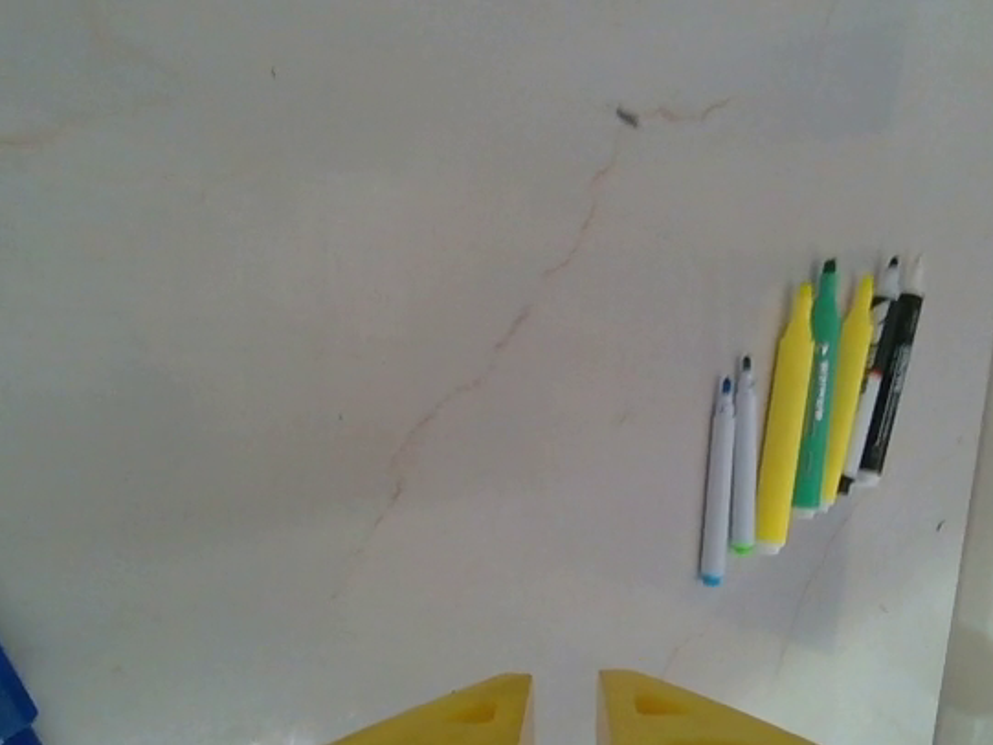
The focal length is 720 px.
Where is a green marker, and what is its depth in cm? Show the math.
Pixel: (826, 320)
Endpoints: (806, 517), (832, 259)
Apparent size = √((832 - 806)² + (517 - 259)²) = 259 px
Real size ≈ 12.3 cm
Distance from the camera = focal length · real size / apparent size = 720 · 12.3 / 259 = 34.2 cm
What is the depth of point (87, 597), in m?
0.145
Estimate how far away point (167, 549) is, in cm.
15.5
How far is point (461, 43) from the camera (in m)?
0.188
